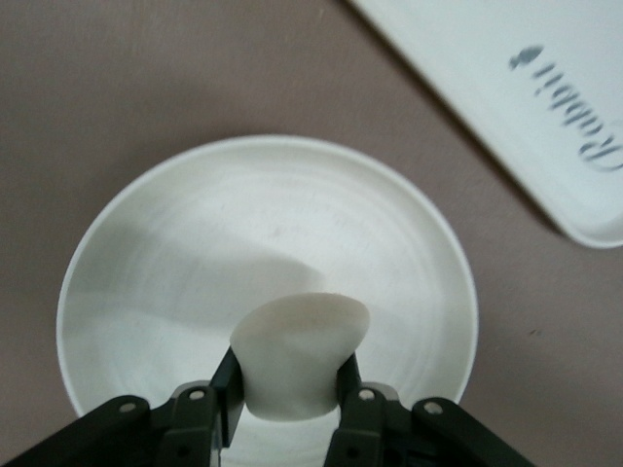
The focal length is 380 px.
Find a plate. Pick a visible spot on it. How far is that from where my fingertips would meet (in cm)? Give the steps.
Where the fingertips would meet: at (290, 380), depth: about 16.4 cm
Plate: at (240, 223), depth: about 17.9 cm
Forward = object depth - fingertip depth = 17.9 - 16.4 = 1.5 cm
Right of the fingertips: about -2.5 cm
Down from the fingertips: about -6.9 cm
Straight-line distance = sqrt(forward^2 + right^2 + down^2) = sqrt(1.5^2 + (-2.5)^2 + (-6.9)^2) = 7.5 cm
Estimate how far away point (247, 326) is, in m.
0.14
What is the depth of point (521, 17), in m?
0.17
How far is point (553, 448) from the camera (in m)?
0.23
